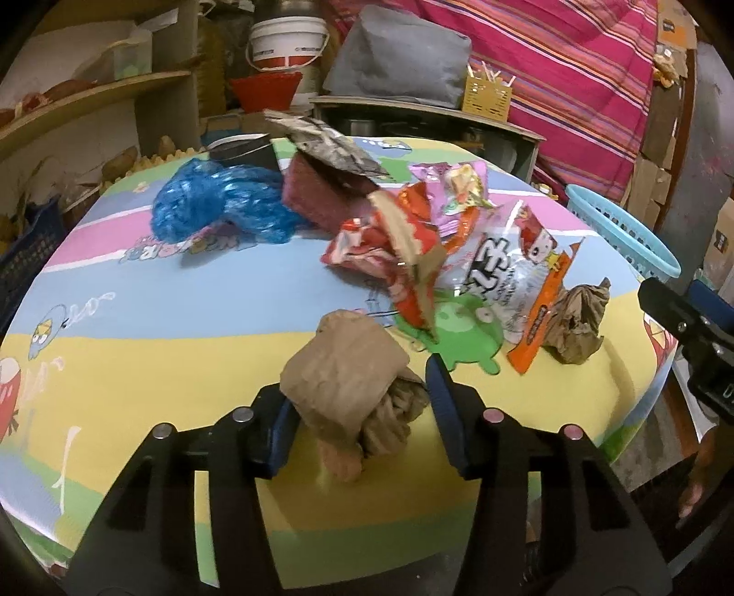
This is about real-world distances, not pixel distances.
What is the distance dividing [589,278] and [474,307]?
0.142 metres

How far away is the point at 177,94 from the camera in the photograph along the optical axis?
537mm

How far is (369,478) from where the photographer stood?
0.300 feet

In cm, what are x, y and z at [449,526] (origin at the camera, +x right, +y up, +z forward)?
(3.1, -8.8, 7.5)

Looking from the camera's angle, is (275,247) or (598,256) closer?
(275,247)

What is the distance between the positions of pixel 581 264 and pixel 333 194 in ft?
0.791

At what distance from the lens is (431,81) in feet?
2.325

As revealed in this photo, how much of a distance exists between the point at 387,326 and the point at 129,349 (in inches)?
6.11

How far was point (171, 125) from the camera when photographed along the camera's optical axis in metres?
0.601

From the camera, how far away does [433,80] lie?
27.76 inches

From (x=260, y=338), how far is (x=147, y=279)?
118 mm

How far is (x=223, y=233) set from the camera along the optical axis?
21.5 centimetres

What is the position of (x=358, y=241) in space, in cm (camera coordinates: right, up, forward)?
(-0.5, 2.9, 16.4)

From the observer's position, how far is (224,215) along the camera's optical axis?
0.184 m

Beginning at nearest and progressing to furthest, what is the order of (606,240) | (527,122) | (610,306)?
(610,306), (606,240), (527,122)

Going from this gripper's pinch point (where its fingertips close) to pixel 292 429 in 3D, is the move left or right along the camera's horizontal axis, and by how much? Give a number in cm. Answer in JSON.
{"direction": "left", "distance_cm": 2.5}

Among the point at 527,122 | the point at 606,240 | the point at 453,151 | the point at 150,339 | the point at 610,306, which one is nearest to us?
the point at 150,339

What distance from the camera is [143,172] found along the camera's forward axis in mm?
365

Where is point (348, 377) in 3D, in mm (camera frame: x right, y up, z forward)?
(-5, -24, 78)

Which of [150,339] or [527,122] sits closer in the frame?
[150,339]

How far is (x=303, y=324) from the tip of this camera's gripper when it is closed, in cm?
4.2

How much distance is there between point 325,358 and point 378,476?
0.180 ft

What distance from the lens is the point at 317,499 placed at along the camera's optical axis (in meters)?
0.083

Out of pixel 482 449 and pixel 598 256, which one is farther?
pixel 598 256

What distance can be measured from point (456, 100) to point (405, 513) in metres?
1.009

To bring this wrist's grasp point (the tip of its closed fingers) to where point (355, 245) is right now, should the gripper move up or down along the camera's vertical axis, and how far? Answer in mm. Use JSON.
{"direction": "up", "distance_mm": 61}

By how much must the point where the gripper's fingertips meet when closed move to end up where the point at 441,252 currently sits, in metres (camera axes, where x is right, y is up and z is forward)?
(0.036, 0.053, 0.002)
